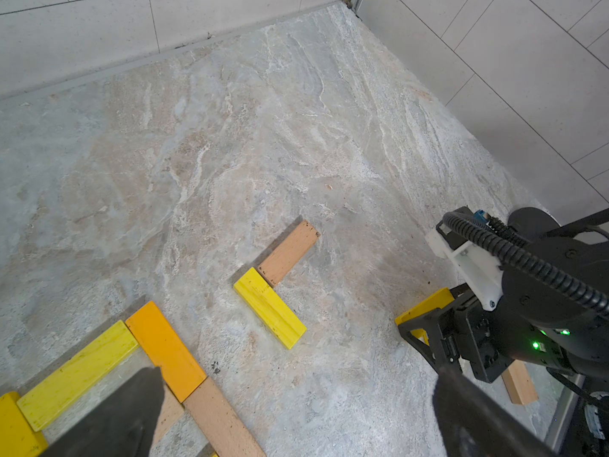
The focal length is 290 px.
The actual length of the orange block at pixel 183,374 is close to 9 cm.
